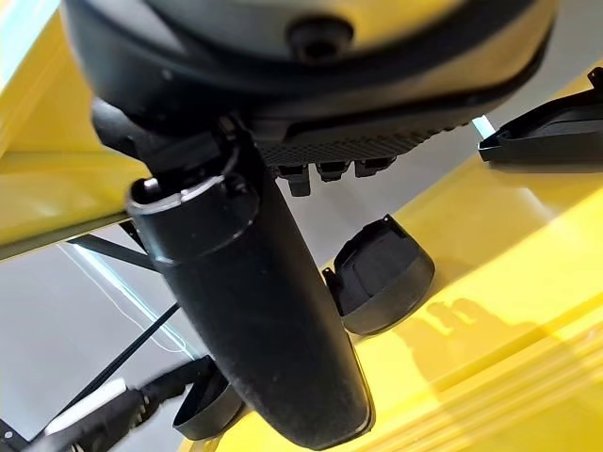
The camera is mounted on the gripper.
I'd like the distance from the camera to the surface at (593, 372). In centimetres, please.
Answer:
15.8
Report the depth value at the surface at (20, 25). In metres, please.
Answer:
0.169
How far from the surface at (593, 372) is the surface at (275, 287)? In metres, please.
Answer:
0.209
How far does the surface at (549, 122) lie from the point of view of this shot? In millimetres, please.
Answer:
382
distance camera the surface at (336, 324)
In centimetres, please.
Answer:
7.5
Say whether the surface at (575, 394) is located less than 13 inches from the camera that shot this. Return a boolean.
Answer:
true
